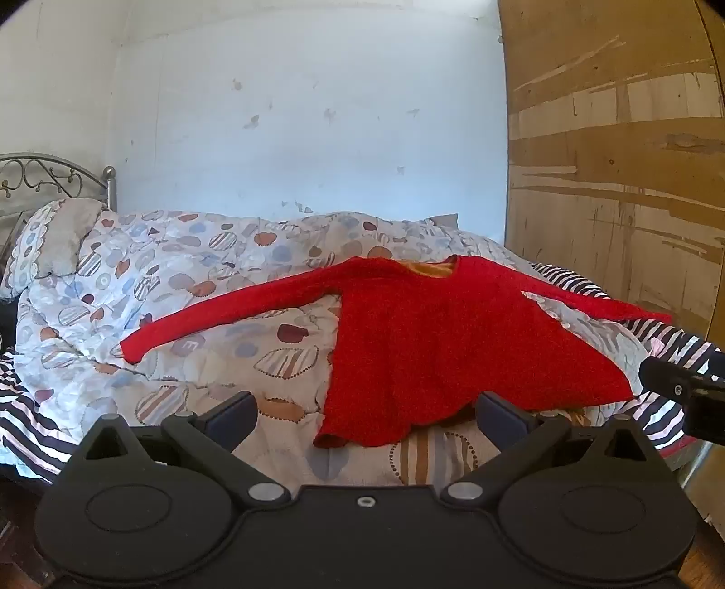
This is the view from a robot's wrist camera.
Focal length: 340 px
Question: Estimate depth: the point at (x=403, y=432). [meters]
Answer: Approx. 0.293 m.

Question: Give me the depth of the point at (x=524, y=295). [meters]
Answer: Approx. 0.626 m.

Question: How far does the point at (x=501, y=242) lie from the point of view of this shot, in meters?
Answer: Approx. 1.810 m.

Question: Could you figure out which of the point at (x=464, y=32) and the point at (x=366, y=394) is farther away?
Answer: The point at (x=464, y=32).

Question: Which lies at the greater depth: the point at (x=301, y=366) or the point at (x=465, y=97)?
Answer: The point at (x=465, y=97).

